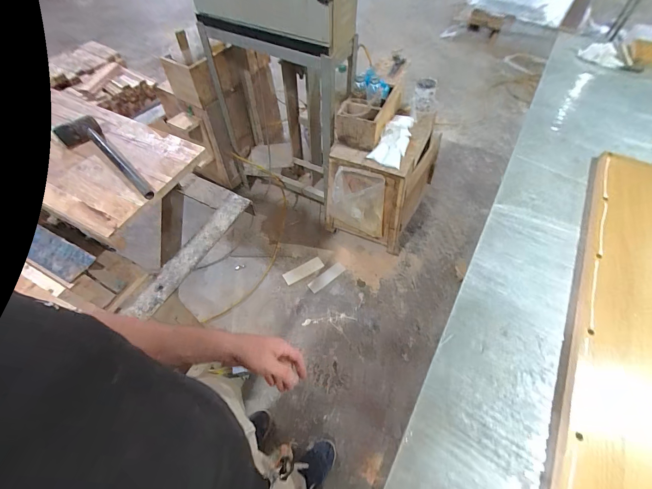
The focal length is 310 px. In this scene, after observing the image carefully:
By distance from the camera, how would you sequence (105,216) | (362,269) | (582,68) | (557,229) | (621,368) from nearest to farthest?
(621,368) → (105,216) → (557,229) → (582,68) → (362,269)

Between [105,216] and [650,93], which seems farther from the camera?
[650,93]

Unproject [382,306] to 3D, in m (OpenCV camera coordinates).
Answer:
(0.273, 0.299, 1.506)

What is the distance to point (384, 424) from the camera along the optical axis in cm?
120.9

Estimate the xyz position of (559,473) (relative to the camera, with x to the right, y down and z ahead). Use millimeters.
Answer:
(358, 352, 476)

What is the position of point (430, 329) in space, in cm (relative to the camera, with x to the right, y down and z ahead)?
(48.0, 39.1, 142.9)

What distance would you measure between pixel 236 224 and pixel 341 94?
89.8 centimetres

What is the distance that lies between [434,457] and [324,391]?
868 millimetres

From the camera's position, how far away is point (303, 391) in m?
1.298

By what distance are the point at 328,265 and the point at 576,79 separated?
4.117 feet

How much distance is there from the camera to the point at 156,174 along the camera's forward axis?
28.57 inches

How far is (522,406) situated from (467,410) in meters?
0.099

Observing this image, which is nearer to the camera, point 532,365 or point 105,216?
point 532,365

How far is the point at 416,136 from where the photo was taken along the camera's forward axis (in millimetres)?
1325

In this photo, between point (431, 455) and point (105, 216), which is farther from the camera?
point (105, 216)

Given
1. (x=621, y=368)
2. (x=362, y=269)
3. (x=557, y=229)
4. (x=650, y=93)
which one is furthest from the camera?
(x=362, y=269)

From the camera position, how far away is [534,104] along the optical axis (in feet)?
3.607

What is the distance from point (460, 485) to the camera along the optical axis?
18.97 inches

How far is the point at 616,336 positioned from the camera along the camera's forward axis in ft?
1.927

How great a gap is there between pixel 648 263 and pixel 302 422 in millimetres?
1179

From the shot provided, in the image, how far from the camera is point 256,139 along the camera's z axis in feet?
6.638

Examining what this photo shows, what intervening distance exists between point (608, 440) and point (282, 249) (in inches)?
56.38

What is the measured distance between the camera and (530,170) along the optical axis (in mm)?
862
